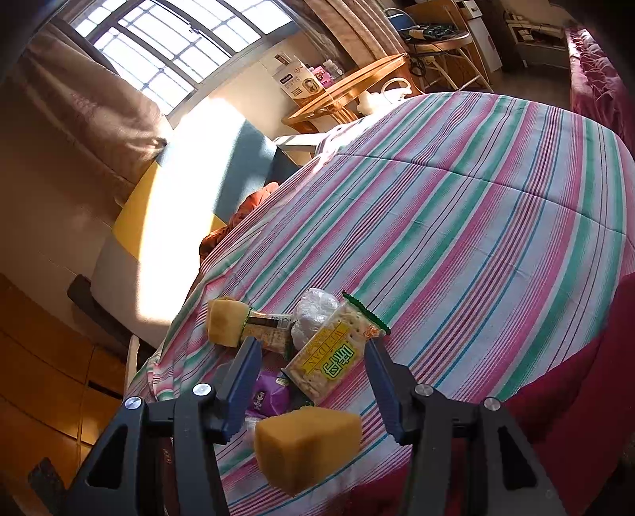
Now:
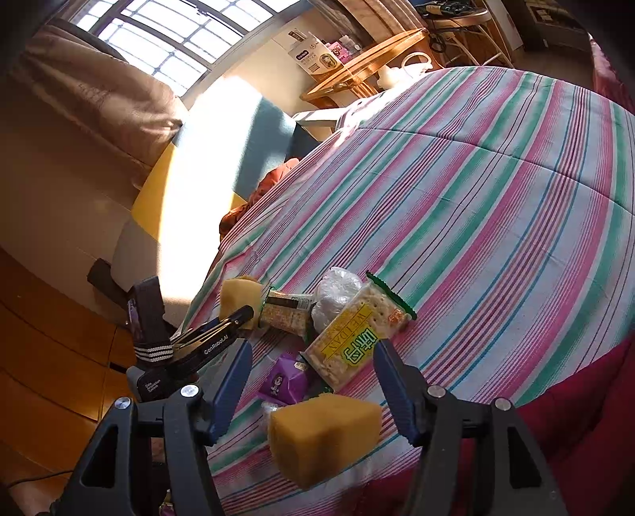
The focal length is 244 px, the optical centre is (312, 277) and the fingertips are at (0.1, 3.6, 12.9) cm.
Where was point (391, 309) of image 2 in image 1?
[366, 326]
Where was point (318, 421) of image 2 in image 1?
[302, 430]
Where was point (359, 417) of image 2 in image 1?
[341, 426]
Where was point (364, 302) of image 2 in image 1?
[341, 320]
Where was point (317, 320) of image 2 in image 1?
[297, 338]
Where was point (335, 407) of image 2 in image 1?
[318, 417]
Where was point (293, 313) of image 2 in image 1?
[273, 332]
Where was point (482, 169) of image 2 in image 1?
[453, 193]
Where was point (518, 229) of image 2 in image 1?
[486, 247]
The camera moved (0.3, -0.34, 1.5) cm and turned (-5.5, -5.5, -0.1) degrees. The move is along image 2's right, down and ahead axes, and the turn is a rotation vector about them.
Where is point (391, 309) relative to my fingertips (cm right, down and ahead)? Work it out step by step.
In image 1: (366, 326)
Lens distortion: small
With the camera's turn undone = (366, 326) rotated by (5.5, 5.5, 0.1) degrees = (390, 303)
Disparity in y = 303 - 309 = -6 px, too small to triangulate
Depth ≈ 19.5 cm
Right of the camera ≈ 6.6 cm
Down from the camera ≈ 2.7 cm
Offset = (right, down, depth) - fingertips = (6.6, 2.7, 19.5) - (0.1, 3.6, 12.9) = (6.5, -0.9, 6.6) cm
Between the fingers? no
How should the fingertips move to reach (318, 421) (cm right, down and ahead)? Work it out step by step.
In image 1: (302, 430)
Lens distortion: too large to triangulate
Depth ≈ 13.7 cm
Right of the camera ≈ 0.4 cm
Down from the camera ≈ 9.2 cm
Offset = (right, down, depth) - fingertips = (0.4, 9.2, 13.7) - (0.1, 3.6, 12.9) = (0.3, 5.6, 0.8) cm
Between the fingers? no
